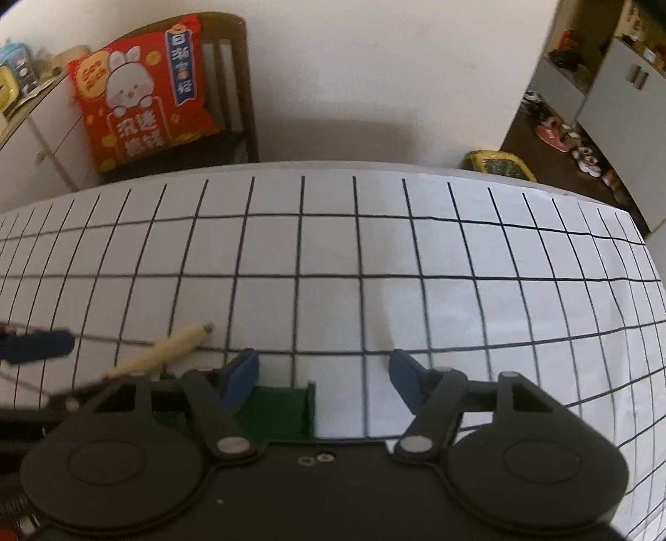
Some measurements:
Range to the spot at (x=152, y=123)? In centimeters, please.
Approximately 58.1 centimeters.
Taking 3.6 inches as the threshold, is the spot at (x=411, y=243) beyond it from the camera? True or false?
True
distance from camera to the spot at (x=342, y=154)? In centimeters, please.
The depth is 95.4 centimeters.
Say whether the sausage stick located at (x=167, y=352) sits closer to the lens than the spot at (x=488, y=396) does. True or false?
False
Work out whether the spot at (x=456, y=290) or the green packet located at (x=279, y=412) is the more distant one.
It would be the spot at (x=456, y=290).
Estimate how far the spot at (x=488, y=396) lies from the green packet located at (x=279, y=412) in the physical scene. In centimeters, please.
Straight line: 9.3 centimeters.
